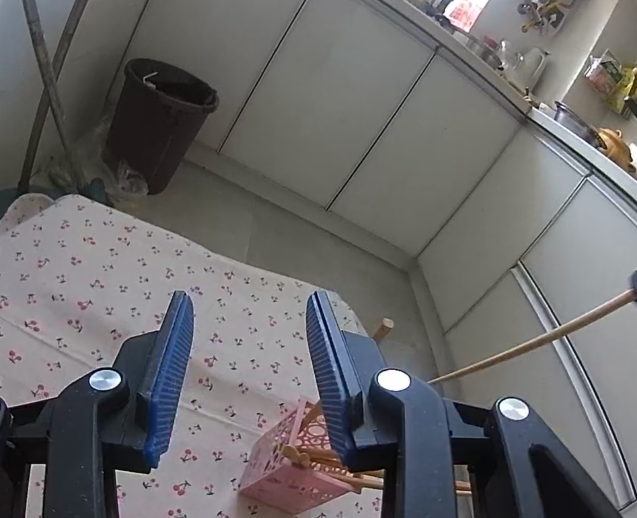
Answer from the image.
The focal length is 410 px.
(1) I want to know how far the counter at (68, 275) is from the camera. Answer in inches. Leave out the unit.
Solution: 16
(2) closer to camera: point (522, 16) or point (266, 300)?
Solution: point (266, 300)
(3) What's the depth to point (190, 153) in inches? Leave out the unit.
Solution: 47
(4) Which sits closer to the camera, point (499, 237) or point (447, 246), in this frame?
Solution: point (499, 237)
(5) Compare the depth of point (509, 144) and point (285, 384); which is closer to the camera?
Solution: point (285, 384)
